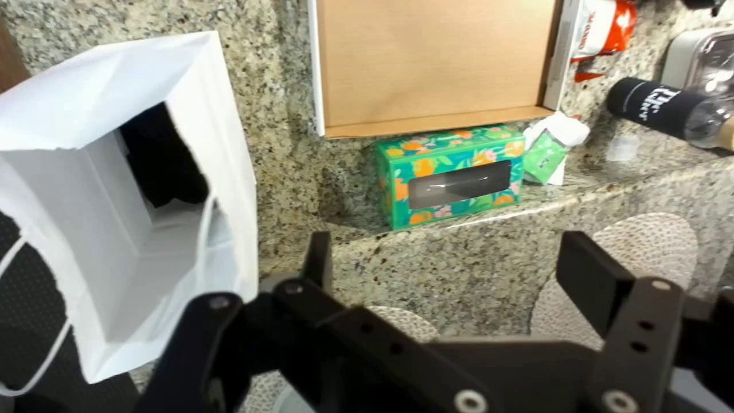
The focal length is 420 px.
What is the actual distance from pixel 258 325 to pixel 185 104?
262 millimetres

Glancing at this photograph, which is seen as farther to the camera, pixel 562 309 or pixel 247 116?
pixel 562 309

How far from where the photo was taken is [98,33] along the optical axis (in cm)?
52.0

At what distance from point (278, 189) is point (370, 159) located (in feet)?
0.523

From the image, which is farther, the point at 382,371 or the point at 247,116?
the point at 247,116

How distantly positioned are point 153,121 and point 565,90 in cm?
66.6

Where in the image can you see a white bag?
[229, 167]

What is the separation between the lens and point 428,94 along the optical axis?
673 millimetres

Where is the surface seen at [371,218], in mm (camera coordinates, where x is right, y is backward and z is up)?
(4, -734, -19)

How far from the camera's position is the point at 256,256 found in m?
0.490

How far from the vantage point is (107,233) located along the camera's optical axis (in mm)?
436

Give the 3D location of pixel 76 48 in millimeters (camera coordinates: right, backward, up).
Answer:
(-363, -521, 197)

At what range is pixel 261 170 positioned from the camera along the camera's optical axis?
0.660 m

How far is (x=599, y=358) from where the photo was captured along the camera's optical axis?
0.081m

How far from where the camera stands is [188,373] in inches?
3.33

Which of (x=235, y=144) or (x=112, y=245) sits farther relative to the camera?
(x=235, y=144)

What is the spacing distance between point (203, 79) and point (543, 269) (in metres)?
0.674

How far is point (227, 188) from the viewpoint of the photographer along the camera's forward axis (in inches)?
16.56
